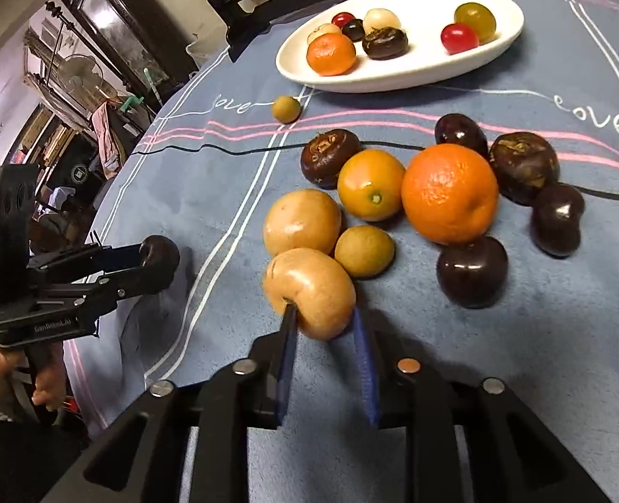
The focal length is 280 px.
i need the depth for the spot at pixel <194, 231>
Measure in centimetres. It's roughly 22.9 cm from the lens.
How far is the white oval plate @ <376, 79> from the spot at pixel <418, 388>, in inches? Looks like 7.0 in.
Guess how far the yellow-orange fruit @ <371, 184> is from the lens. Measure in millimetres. Close to 124 mm.
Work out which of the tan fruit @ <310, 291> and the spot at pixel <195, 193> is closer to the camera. Should be the tan fruit @ <310, 291>.
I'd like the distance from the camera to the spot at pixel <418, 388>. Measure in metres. Approximately 0.065 m.
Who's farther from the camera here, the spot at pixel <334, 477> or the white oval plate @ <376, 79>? The white oval plate @ <376, 79> is more distant.
